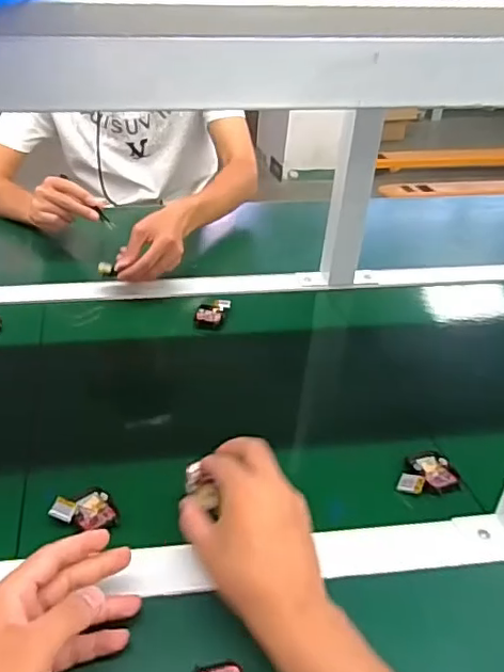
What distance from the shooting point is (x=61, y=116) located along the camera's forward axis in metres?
1.023

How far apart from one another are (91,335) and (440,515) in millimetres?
487

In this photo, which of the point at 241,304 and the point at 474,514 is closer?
the point at 474,514

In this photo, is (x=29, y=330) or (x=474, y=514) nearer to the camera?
(x=474, y=514)

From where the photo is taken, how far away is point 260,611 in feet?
1.357

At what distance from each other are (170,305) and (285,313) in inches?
7.22

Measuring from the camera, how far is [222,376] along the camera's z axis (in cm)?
138.5

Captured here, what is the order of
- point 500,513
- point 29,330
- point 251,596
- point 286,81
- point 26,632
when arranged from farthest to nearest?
point 29,330, point 500,513, point 251,596, point 26,632, point 286,81

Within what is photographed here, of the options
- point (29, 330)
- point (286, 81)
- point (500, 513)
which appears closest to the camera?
point (286, 81)

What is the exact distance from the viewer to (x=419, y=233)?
1641mm

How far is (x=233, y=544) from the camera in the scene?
1.426 ft

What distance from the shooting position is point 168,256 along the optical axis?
31.59 inches

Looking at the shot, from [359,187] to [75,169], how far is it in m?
0.582

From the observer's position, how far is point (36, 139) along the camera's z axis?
103.6 cm

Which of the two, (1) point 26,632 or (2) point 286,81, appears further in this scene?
(1) point 26,632

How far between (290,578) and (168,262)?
48.4cm

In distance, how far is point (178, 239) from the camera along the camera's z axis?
815 mm

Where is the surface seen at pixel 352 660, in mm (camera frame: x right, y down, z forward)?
(53, 182, 384)

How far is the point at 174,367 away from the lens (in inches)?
53.38

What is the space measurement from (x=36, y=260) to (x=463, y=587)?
70.4 centimetres

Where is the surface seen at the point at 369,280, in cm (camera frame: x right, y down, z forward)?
(16.8, -9.0, 91.1)

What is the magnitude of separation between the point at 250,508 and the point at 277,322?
1.661 ft

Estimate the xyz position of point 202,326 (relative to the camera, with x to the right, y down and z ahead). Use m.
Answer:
(-0.068, -0.016, 0.777)
